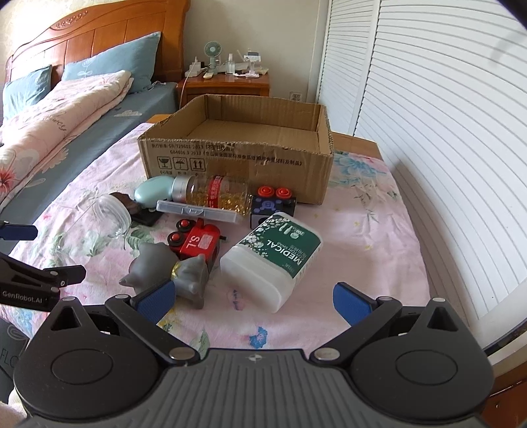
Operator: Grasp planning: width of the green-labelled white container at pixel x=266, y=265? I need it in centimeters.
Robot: ~6.1 cm
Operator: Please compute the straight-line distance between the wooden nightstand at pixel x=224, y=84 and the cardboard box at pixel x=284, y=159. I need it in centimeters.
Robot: ~101.4 cm
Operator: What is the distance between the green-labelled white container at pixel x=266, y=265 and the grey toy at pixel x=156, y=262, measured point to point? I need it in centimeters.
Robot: ~9.3 cm
